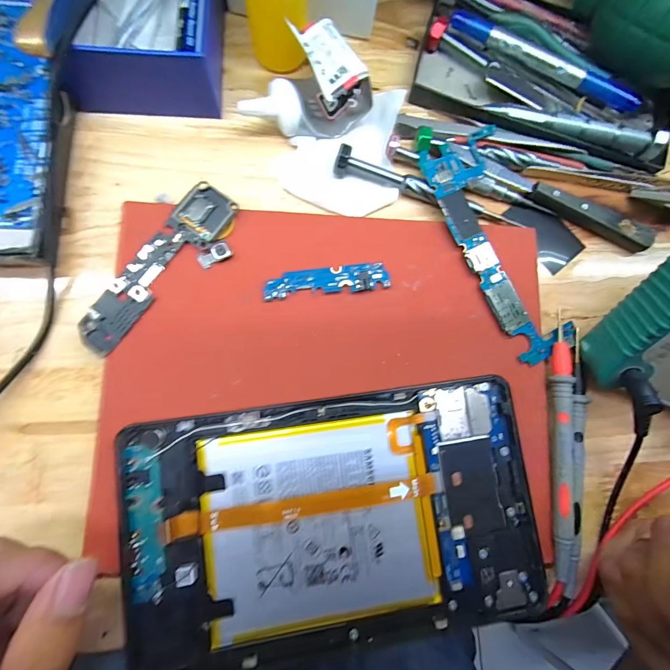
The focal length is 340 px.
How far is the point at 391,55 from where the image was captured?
0.236m

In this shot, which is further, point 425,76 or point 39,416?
point 425,76

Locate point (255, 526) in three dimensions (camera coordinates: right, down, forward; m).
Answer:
(-0.041, 0.097, 0.175)

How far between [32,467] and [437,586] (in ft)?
0.722

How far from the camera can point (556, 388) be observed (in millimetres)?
197

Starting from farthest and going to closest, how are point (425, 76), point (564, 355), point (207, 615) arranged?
1. point (425, 76)
2. point (564, 355)
3. point (207, 615)

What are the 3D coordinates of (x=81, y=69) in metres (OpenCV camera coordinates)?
(-0.144, -0.151, 0.196)

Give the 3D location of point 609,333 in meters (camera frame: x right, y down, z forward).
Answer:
(0.148, -0.001, 0.185)

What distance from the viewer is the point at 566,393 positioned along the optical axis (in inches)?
7.69

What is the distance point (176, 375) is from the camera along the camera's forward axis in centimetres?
18.4

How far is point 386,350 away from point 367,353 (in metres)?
0.011

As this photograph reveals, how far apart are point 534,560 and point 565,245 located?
191mm

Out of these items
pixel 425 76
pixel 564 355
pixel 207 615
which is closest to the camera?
pixel 207 615

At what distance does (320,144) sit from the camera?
0.706 ft

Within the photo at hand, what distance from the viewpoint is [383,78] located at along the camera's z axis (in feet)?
0.759

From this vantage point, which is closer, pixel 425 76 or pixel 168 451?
pixel 168 451

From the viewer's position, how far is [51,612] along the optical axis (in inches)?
5.05

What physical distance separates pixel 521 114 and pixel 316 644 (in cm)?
32.6

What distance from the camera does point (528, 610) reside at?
17.9cm

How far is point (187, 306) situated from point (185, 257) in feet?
0.091

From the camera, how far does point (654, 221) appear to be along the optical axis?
23.3 centimetres

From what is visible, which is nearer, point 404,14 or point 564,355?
point 564,355

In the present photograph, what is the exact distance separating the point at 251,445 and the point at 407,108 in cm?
23.2
